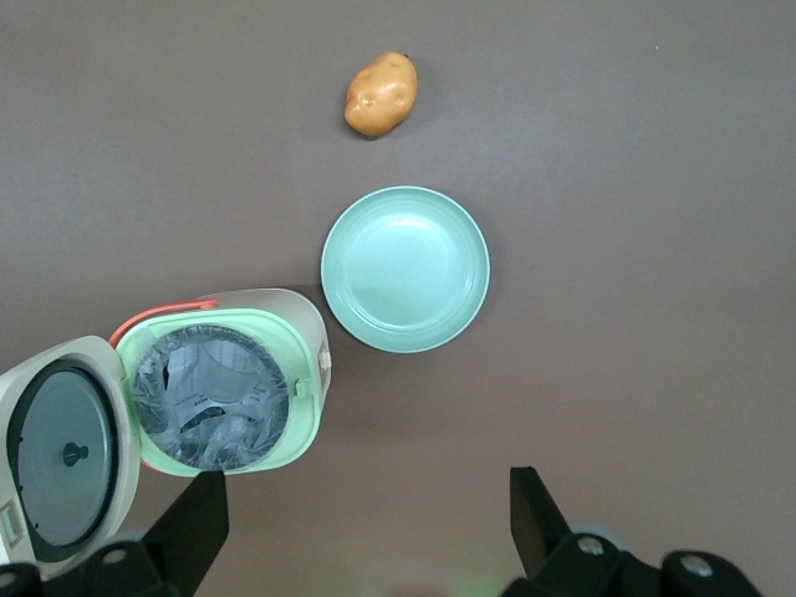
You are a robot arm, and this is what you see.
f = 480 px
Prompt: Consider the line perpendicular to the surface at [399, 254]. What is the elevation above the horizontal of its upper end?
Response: 89 deg

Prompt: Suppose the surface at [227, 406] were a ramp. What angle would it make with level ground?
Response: 10 deg

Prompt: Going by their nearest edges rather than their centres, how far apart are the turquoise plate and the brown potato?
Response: 5.8 centimeters

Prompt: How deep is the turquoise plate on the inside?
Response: 1.7 centimeters

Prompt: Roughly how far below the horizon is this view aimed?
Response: 79 deg

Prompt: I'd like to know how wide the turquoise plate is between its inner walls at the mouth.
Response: 18.8 centimeters

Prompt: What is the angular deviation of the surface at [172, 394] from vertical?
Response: 70 deg

